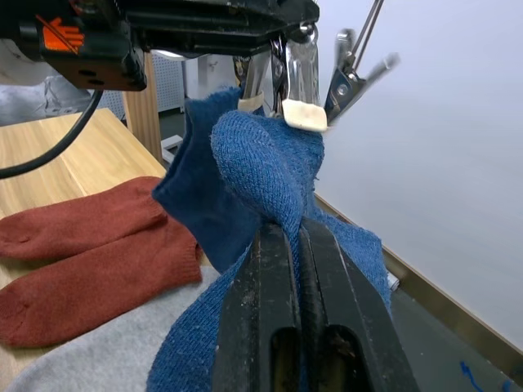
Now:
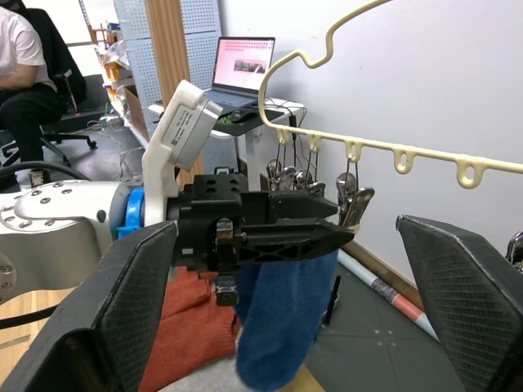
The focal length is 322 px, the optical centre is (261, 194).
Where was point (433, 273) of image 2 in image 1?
on the gripper
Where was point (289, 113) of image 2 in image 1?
hidden
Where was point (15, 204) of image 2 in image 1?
out of view
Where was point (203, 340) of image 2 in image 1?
[161, 265]
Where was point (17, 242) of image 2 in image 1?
out of view
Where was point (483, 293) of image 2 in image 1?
on the gripper
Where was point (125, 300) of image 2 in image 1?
on the gripper
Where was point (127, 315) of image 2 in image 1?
on the gripper
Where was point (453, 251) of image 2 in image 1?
on the gripper
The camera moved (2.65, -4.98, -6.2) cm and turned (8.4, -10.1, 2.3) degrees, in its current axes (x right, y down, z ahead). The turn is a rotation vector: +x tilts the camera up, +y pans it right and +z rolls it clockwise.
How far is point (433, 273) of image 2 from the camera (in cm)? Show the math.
Same point in image 1: it moves with the camera, so can't triangulate
Estimated depth: about 8.6 cm
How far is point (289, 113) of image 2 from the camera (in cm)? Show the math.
Same point in image 1: hidden, so can't triangulate
Estimated depth: about 111.4 cm
